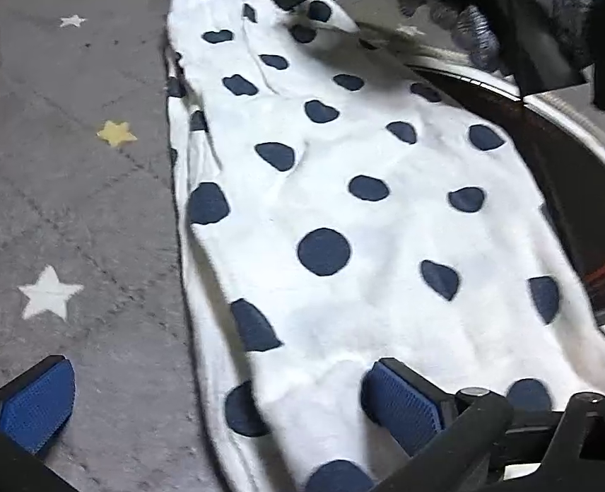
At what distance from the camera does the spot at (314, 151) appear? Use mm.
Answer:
248 millimetres
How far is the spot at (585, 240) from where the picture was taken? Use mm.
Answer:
271 millimetres
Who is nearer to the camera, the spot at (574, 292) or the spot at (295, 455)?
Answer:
the spot at (295, 455)
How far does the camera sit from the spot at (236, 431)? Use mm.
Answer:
149 millimetres
